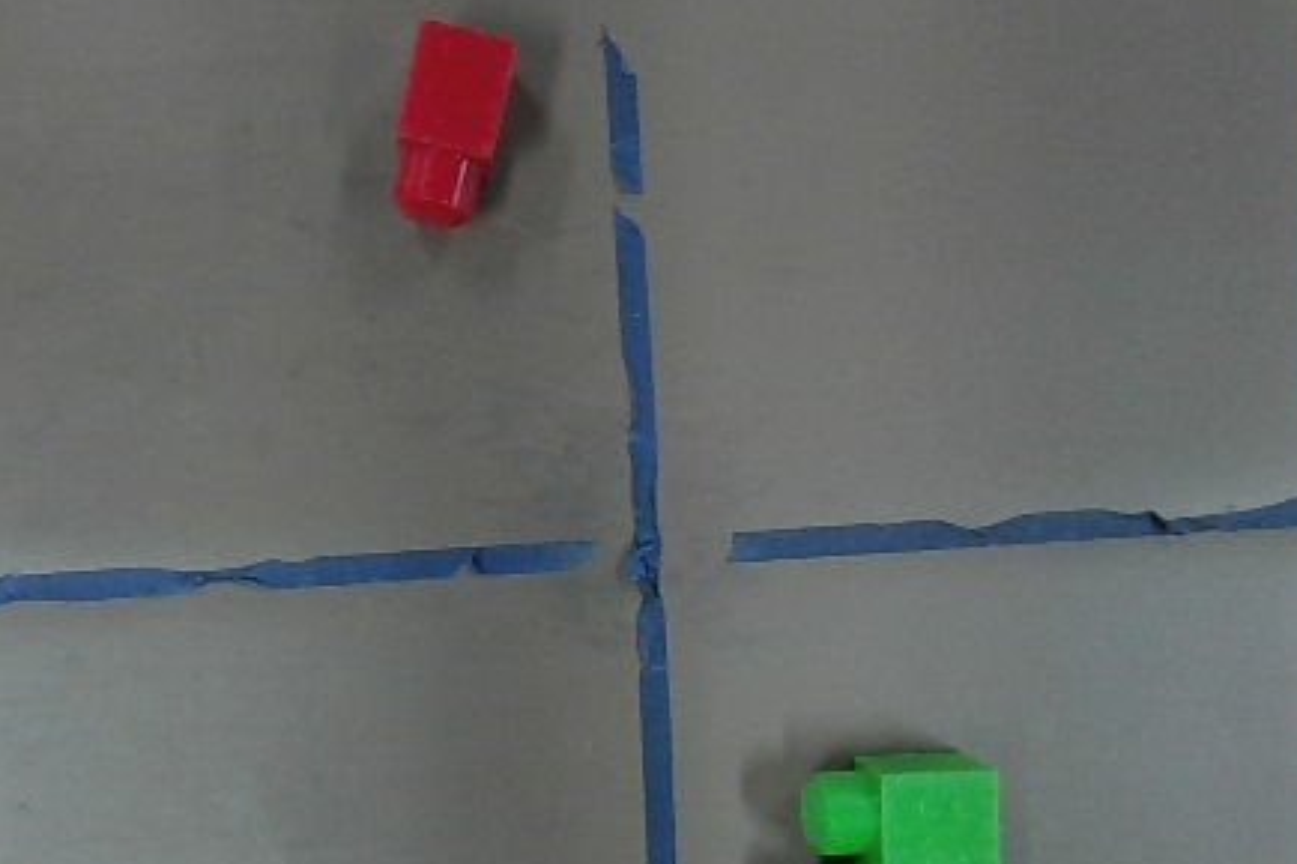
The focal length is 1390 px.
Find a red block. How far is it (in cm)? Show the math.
Position in the image: (452, 124)
Endpoints: (428, 227), (472, 28)
Size in the image = √((472 - 428)² + (227 - 28)²) = 204 px
True size ≈ 6.1 cm
Depth = focal length × true size / size in the image = 1390 × 6.1 / 204 = 41.6 cm
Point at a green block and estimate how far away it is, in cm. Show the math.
Position in the image: (907, 859)
Endpoints: (820, 859), (1002, 859)
Size in the image = 1002 - 820 = 182 px
True size ≈ 5.9 cm
Depth = focal length × true size / size in the image = 1390 × 5.9 / 182 = 45.1 cm
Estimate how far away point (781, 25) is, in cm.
45.8
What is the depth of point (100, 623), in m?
0.464
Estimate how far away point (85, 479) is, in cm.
46.2
